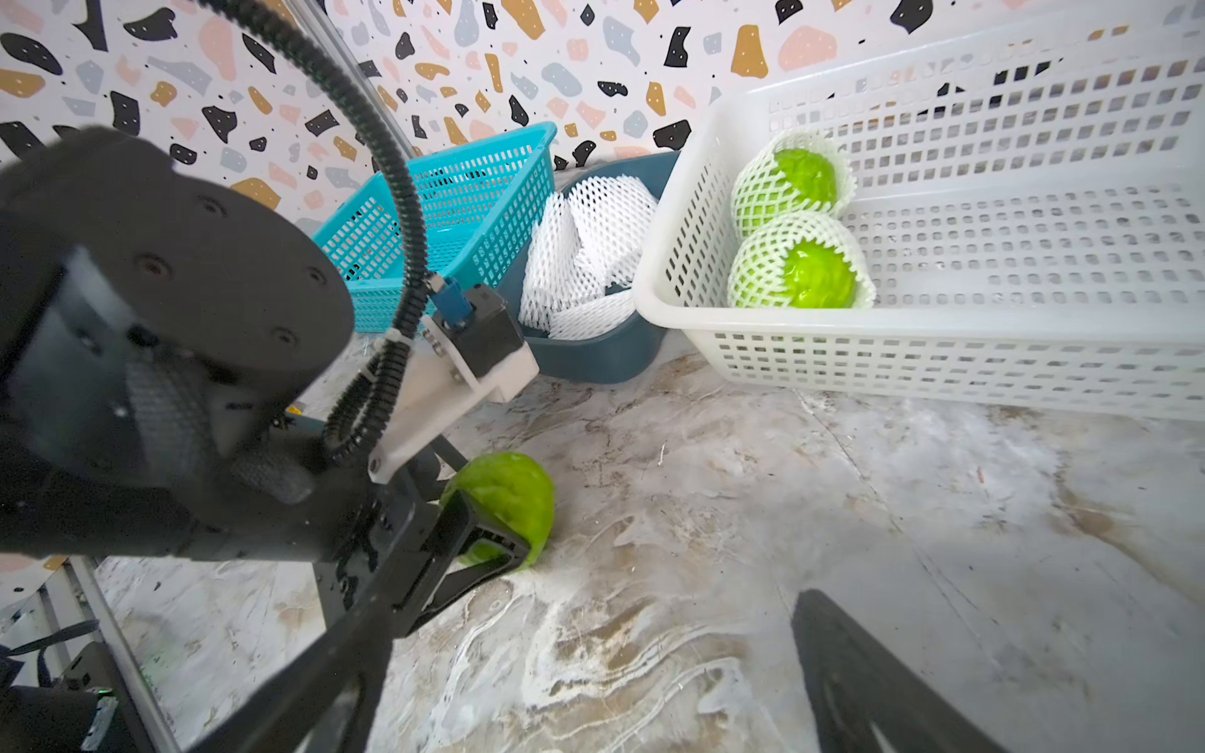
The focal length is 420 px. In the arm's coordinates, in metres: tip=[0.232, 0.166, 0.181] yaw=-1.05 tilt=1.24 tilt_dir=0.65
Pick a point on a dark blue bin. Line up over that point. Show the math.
Dark blue bin: pixel (604, 359)
Going straight down, the gripper lands at: (719, 715)
Offset right in the picture ≈ -0.040 m
Offset up in the picture ≈ 0.200 m
Picture right, in the arm's axes = (cos(yaw), sin(yaw)) = (cos(-1.05), sin(-1.05)) = (0.498, -0.867)
Picture up, in the arm's axes = (-sin(yaw), cos(yaw)) = (0.867, 0.498)
Move = offset right · picture right + offset up · picture up = -0.040 · (0.498, -0.867) + 0.200 · (0.867, 0.498) = (0.153, 0.134) m
New position = tip + move = (0.232, 0.166) + (0.153, 0.134) = (0.385, 0.300) m
Distance to move = √(0.153² + 0.134²) = 0.203 m
Lined up before the move (within 0.02 m)? 0.203 ≥ 0.02, so no
